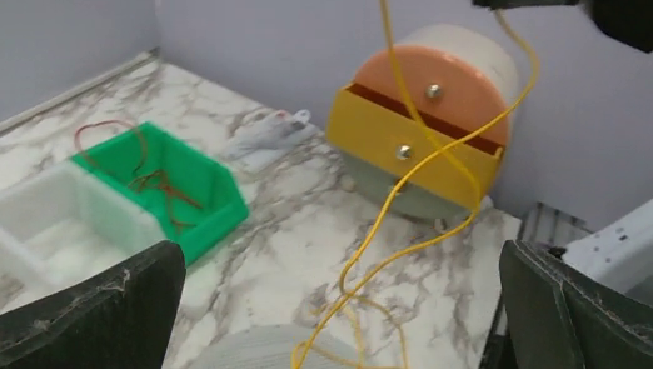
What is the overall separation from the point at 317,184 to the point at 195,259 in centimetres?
23.6

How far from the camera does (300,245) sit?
722mm

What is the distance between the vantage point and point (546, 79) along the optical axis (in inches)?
30.55

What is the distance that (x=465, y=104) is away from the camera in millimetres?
670

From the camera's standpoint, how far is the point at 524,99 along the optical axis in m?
0.804

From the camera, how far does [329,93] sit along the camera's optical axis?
95.2 centimetres

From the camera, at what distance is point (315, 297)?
2.172ft

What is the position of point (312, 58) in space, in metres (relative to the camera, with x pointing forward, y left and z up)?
(0.934, 0.023, 0.217)

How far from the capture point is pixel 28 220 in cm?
63.6

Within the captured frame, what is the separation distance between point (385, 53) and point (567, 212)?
427mm

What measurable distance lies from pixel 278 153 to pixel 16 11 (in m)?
0.404

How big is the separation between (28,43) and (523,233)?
78.4cm

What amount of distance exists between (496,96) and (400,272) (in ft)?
0.848

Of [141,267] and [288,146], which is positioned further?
[288,146]

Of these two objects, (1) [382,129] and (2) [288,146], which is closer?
(1) [382,129]

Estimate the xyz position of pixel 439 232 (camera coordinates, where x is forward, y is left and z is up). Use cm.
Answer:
(79.0, -16.8, -7.0)

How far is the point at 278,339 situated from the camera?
53.1cm

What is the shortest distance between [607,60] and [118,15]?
0.781m

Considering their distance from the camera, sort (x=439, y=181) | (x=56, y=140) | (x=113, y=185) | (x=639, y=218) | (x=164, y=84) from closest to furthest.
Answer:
(x=639, y=218) < (x=113, y=185) < (x=439, y=181) < (x=56, y=140) < (x=164, y=84)

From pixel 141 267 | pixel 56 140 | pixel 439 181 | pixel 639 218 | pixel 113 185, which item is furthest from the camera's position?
pixel 56 140

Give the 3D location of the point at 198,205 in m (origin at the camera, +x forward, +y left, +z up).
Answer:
(0.739, 0.169, -0.028)

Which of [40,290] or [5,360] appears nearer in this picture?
[5,360]

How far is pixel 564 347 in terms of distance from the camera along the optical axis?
0.331ft
